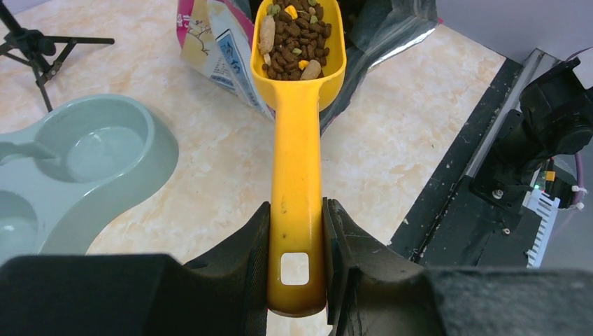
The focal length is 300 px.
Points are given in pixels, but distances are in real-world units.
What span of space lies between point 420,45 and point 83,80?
59.0 centimetres

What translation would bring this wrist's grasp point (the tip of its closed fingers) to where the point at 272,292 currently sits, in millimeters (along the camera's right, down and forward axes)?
(-10, 25, -41)

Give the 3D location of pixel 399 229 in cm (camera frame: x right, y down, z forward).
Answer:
(12.9, 8.0, 39.6)

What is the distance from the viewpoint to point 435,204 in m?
0.42

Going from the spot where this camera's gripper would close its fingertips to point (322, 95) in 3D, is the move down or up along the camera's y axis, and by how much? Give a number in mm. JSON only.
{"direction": "up", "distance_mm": 60}

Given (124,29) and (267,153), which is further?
(124,29)

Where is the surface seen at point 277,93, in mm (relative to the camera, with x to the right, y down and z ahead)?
(-13, -39, 160)

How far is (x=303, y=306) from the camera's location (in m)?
0.10

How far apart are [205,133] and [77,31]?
313mm

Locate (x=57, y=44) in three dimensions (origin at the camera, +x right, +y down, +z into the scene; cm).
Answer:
(-38.8, -19.7, 47.6)

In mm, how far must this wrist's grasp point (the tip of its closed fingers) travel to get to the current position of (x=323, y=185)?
262

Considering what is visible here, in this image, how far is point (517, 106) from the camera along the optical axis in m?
0.53

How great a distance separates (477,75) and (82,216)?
2.146 feet

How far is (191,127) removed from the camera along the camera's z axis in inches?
17.06

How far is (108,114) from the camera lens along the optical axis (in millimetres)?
394

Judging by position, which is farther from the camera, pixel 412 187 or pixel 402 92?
pixel 402 92

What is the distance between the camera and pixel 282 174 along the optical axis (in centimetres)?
13.2

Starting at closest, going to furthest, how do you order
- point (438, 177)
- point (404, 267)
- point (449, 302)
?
point (449, 302)
point (404, 267)
point (438, 177)

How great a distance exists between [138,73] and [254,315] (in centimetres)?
50.1

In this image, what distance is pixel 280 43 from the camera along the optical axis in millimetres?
206

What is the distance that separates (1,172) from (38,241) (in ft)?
0.32

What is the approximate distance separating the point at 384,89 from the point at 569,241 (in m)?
0.34

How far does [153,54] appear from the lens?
49.6cm

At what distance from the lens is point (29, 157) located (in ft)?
1.11

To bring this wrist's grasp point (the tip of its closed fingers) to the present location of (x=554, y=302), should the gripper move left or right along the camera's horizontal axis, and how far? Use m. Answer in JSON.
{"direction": "right", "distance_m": 0.027}

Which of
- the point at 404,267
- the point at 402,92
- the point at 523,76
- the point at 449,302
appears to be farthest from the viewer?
the point at 523,76
